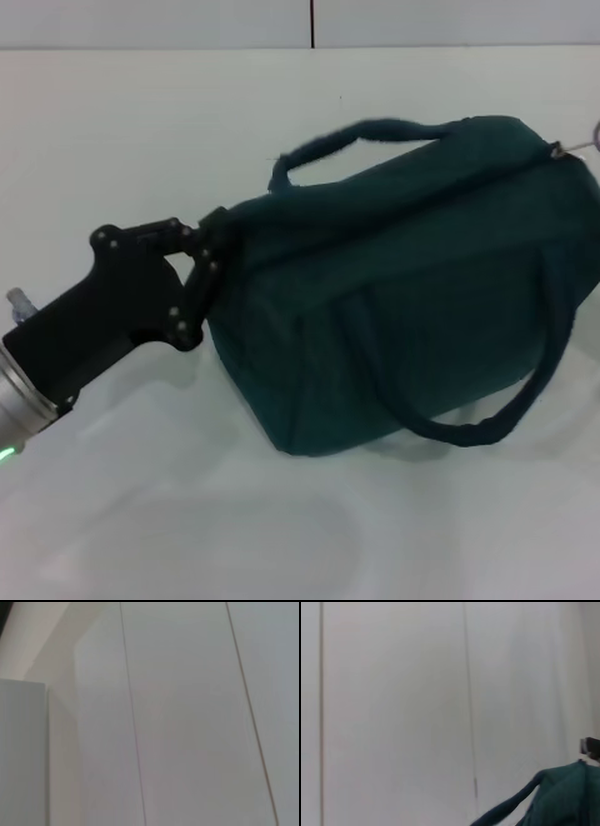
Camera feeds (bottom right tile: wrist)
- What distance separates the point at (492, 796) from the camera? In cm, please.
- Maybe 72.7 centimeters.
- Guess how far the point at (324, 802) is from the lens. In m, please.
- 0.408 meters, roughly.
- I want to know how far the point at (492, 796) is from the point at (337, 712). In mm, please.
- Roughly 456 millimeters.
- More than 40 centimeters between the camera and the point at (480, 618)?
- yes
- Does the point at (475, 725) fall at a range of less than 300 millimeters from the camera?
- no
